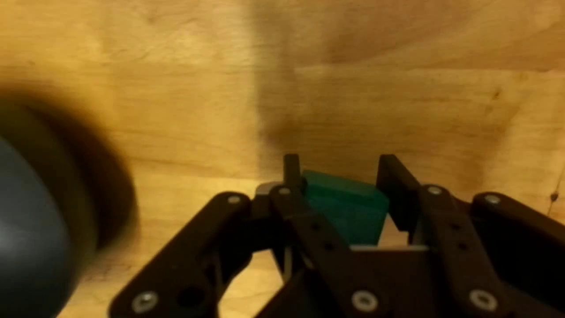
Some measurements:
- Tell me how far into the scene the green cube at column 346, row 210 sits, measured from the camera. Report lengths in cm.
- Approximately 14.7 centimetres
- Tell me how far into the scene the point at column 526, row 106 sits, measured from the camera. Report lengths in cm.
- Approximately 19.7 centimetres
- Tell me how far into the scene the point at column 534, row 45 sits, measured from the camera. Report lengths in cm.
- Approximately 18.6 centimetres
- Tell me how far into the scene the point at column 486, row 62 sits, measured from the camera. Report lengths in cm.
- Approximately 19.1 centimetres
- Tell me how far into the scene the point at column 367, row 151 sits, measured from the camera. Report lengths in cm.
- Approximately 21.8 centimetres
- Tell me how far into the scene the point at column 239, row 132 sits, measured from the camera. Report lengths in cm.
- Approximately 22.1 centimetres
